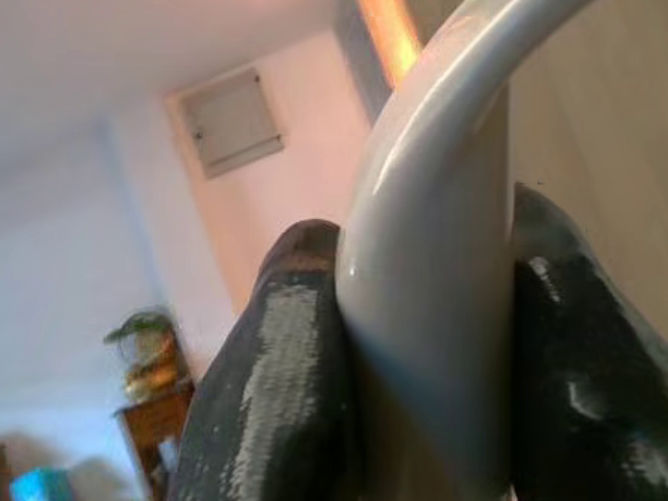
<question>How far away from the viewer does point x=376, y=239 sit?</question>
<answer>Roughly 6.3 cm from the viewpoint.</answer>
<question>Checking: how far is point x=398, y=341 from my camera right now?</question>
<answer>It's about 6.5 cm away.</answer>
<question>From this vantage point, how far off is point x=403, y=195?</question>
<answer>Roughly 6.3 cm from the viewpoint.</answer>
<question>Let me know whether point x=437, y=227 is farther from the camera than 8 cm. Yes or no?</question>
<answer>no</answer>
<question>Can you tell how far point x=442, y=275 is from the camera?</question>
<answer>Roughly 6.3 cm.</answer>
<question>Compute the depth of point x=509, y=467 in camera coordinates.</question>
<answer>Around 7.0 cm.</answer>
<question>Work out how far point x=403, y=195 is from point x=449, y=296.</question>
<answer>1.2 cm</answer>
